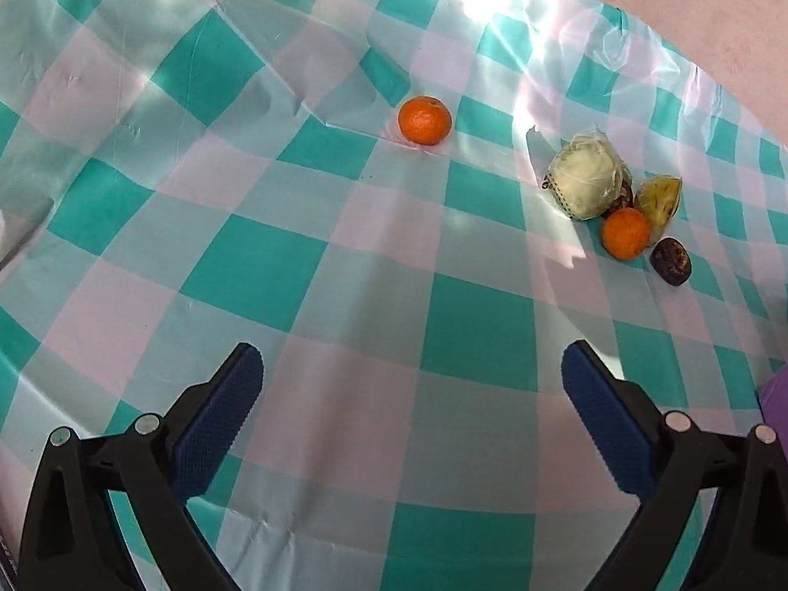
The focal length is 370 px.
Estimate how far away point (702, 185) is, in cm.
34.5
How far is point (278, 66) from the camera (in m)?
0.211
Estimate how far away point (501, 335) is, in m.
0.170
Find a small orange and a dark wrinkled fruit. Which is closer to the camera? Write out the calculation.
Small orange: pixel (423, 117), depth ≈ 25.8 cm
Dark wrinkled fruit: pixel (670, 259), depth ≈ 23.3 cm
Comparison: 23.3 < 25.8
Closer to the camera: dark wrinkled fruit
